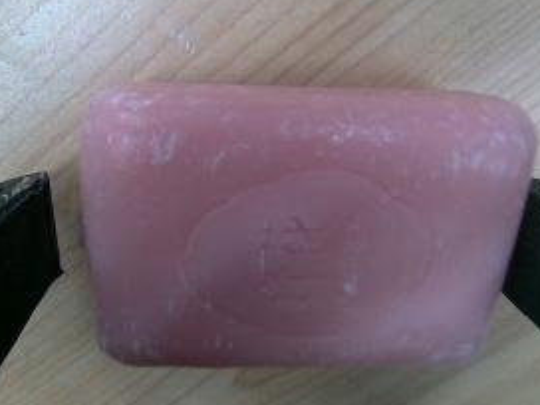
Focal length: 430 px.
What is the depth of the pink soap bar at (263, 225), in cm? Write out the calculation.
Actual size ~ 6.5 cm
Edge pixels: (86, 225), (517, 225)
Apparent size = 517 - 86 = 431 px
Depth = focal length * actual size / apparent size = 430 * 6.5 / 431 = 6.5 cm
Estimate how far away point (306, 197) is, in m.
0.061
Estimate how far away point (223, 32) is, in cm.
8.9
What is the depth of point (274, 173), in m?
0.060
